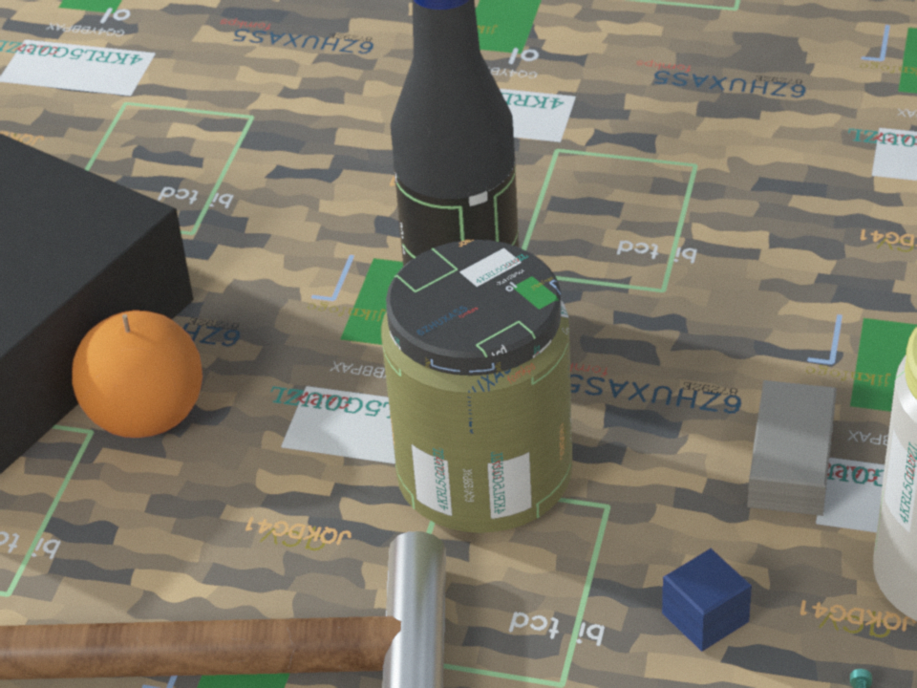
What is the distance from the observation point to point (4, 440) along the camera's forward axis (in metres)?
1.042

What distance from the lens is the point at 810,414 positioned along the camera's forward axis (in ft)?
3.346

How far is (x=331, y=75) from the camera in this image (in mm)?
1282

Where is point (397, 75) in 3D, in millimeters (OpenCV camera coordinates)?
(-37, -164, 1279)

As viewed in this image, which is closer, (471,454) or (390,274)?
(471,454)

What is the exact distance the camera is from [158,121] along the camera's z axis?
4.127 feet

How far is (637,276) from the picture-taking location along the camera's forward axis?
113.3 cm

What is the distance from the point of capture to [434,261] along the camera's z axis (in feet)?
3.177

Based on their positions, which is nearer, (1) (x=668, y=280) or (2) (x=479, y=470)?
(2) (x=479, y=470)

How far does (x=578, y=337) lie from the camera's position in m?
1.101

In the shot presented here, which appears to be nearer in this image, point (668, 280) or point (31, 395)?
point (31, 395)

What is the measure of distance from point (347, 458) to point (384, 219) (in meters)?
0.186

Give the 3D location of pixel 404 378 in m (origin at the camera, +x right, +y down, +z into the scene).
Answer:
(-0.024, 0.016, 0.947)

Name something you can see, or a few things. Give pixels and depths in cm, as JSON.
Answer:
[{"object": "block", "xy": [792, 448], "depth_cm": 100.4}]

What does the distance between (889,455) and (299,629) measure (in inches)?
10.72

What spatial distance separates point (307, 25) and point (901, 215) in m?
0.401

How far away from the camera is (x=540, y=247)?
1.155 m

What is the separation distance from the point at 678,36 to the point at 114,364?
453 mm
